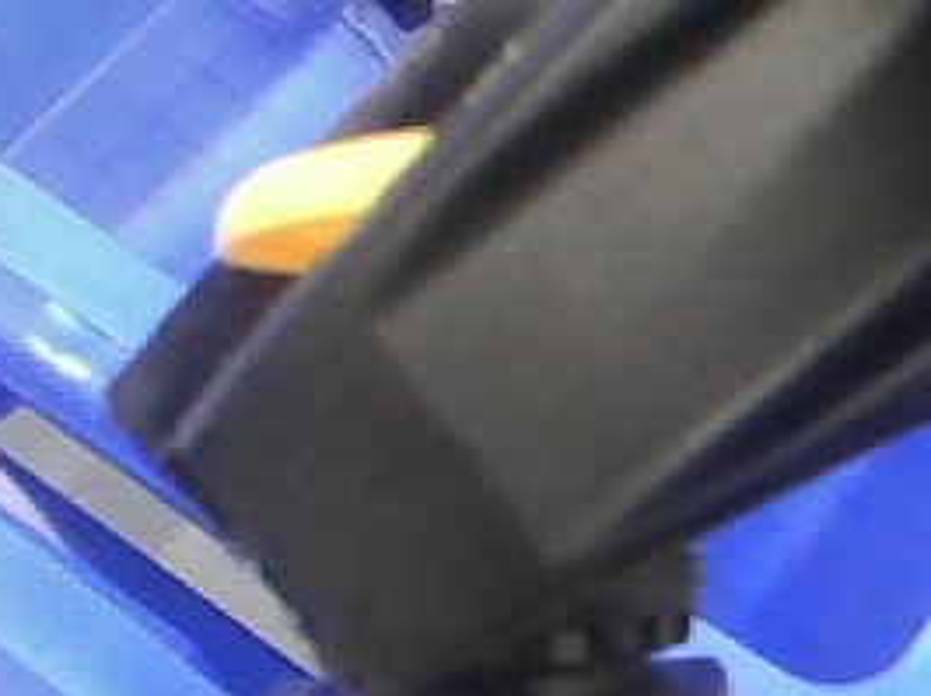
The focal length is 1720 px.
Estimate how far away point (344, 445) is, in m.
0.12
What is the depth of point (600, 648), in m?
0.13
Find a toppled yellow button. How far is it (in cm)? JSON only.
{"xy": [309, 197], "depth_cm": 14.4}
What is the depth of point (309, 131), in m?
0.52
